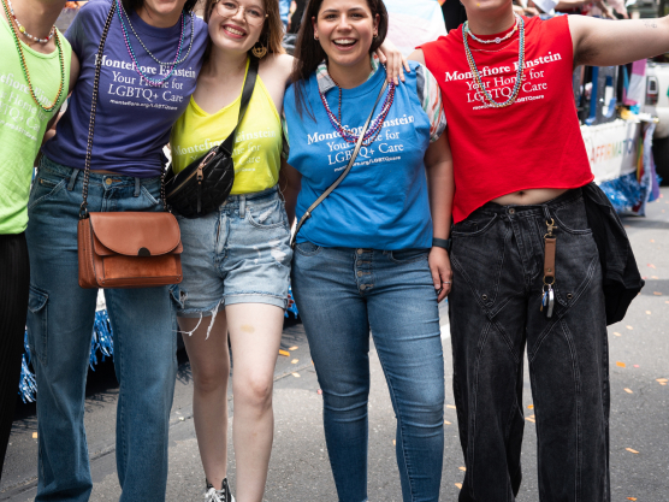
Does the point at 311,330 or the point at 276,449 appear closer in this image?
the point at 311,330

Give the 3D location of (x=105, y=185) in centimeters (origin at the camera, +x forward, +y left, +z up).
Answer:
(304, 69, 20)

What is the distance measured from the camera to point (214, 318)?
3234 millimetres

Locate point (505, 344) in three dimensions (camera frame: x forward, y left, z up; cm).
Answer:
(325, -52, -29)

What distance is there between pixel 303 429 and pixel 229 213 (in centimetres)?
173

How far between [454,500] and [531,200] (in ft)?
4.38

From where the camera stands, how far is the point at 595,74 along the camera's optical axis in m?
10.5

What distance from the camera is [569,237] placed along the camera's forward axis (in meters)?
3.20

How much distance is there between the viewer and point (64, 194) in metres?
3.04

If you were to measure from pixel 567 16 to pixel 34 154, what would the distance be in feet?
5.52

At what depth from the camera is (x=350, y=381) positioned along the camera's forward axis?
3.22 metres

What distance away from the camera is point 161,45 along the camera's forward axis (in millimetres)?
3090

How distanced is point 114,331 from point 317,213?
0.76 m

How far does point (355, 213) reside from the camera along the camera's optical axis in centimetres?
310

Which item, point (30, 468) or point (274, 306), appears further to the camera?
point (30, 468)

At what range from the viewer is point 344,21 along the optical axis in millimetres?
3039

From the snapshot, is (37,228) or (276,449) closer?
(37,228)

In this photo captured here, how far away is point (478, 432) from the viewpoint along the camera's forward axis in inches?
130

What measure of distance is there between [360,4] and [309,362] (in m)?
2.93

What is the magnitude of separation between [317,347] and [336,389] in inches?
5.7

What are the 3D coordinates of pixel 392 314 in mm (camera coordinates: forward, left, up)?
(3139, -173, -193)
